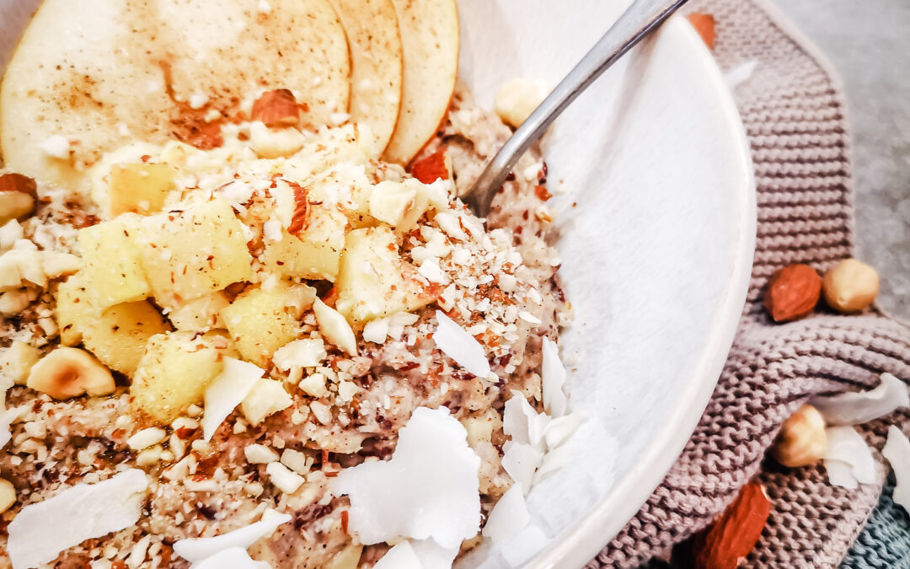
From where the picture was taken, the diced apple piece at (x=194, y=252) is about 0.150 m away.
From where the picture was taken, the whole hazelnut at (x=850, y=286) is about 0.208 m away.
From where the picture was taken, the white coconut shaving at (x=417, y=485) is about 0.149 m away.
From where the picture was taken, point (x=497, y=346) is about 0.163 m away.
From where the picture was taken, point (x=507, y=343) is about 0.165 m away.
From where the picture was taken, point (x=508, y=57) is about 0.209 m away.
